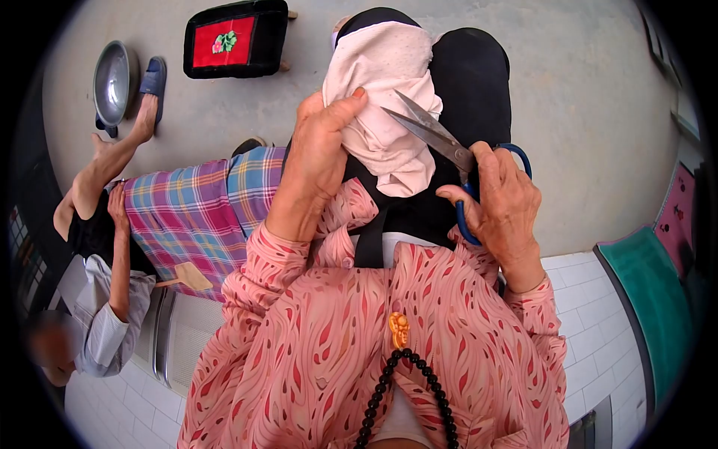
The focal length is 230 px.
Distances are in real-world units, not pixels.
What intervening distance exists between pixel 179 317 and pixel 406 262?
38.04 inches

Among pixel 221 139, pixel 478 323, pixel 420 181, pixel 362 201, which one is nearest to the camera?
pixel 478 323

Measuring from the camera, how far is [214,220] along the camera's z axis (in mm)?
416

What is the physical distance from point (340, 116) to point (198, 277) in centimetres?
69.0

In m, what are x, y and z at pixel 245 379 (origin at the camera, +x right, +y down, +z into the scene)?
(-0.088, 0.122, 0.131)

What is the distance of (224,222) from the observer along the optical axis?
430 mm

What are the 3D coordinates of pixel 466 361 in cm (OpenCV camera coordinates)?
(9.0, 11.6, 15.1)

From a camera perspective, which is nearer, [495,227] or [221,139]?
[495,227]

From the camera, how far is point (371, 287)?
18.8 cm

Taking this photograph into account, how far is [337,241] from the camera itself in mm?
240

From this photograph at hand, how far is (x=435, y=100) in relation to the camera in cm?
21.2

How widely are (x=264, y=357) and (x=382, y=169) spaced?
0.672 feet

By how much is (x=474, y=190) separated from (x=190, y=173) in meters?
0.48

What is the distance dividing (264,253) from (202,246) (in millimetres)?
421

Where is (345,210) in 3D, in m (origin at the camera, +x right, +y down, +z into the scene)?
(-0.016, -0.014, 0.270)

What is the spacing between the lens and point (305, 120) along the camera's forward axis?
173mm

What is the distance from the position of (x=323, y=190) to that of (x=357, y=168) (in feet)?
0.21

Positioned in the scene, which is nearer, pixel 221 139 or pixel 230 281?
pixel 230 281

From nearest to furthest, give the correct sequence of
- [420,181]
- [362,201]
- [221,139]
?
[420,181], [362,201], [221,139]

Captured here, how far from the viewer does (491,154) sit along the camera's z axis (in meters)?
0.18

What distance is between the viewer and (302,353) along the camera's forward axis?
14.3 centimetres

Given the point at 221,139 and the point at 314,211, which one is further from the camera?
the point at 221,139

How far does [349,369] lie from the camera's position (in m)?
0.14
